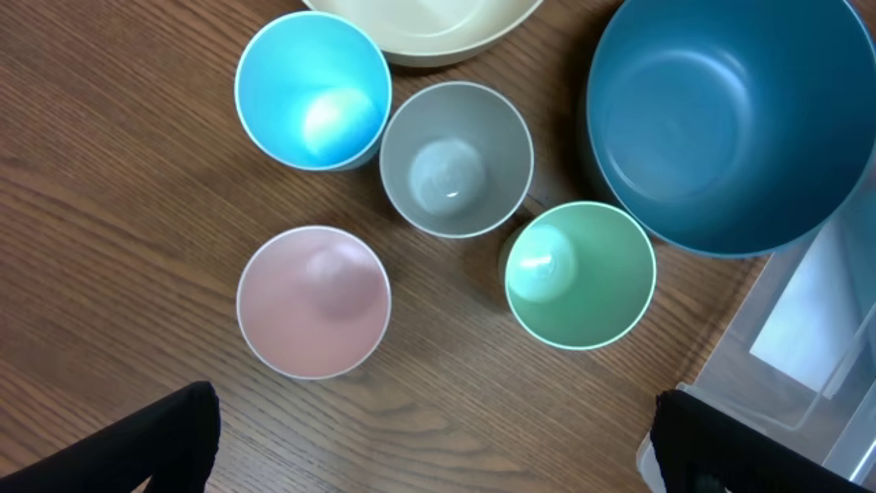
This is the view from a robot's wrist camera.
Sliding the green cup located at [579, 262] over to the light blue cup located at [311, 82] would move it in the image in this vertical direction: up.
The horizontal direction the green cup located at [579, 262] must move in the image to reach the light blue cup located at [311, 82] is left.
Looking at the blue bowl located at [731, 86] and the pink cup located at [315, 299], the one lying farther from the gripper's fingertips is the blue bowl.
